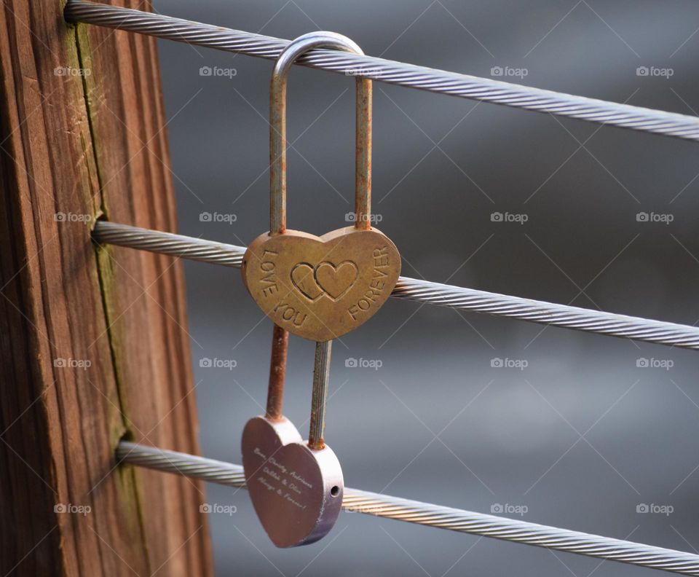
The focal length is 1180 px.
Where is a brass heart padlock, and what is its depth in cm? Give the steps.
Location: (329, 259)
Edge pixels: (322, 340), (325, 32)
Span in pixels = sqrt((325 - 322)^2 + (340 - 32)^2) = 308 px
Actual span ≈ 10.2 cm
Distance from the camera = focal length * actual span / span in pixels = 1180 * 10.2 / 308 = 39.1 cm
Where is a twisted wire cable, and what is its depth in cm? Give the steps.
Location: (170, 244)
Edge pixels: (94, 229), (241, 257)
Span in pixels = sqrt((241 - 94)^2 + (257 - 229)^2) = 150 px
Actual span ≈ 5.5 cm
Distance from the camera = focal length * actual span / span in pixels = 1180 * 5.5 / 150 = 43.3 cm
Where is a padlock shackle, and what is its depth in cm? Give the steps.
Location: (281, 130)
Edge pixels: (285, 229), (313, 33)
Span in pixels = sqrt((313 - 285)^2 + (229 - 33)^2) = 198 px
Actual span ≈ 6.4 cm
Distance from the camera = focal length * actual span / span in pixels = 1180 * 6.4 / 198 = 38.1 cm
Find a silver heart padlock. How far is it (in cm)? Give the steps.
Location: (292, 460)
Edge pixels: (283, 329), (294, 546)
Span in pixels = sqrt((294 - 283)^2 + (546 - 329)^2) = 217 px
Actual span ≈ 7.9 cm
Distance from the camera = focal length * actual span / span in pixels = 1180 * 7.9 / 217 = 43.0 cm
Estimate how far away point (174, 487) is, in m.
0.572
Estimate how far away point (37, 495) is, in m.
0.451
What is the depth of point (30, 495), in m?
0.452
